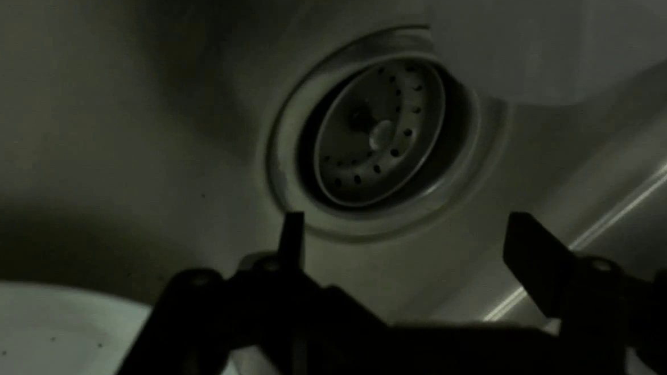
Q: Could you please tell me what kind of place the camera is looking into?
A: A metal sink
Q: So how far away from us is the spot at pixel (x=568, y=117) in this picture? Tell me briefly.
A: Maybe 0.211 meters.
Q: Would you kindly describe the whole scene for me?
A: The dim photo looks down into a metal sink, where a round strainer with small holes sits tilted in the drain. A white, curved-edged item that looks like a plate is partly visible at the lower left, and a pale, smooth object with a rounded edge is at the upper right. The dark fingers of a gripper reach in from the bottom.
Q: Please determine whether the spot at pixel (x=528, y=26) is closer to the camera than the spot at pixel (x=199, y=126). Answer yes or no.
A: Yes
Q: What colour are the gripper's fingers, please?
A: Black
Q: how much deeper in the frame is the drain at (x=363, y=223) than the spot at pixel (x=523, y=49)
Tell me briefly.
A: The drain at (x=363, y=223) is farther by 0.115 meters.
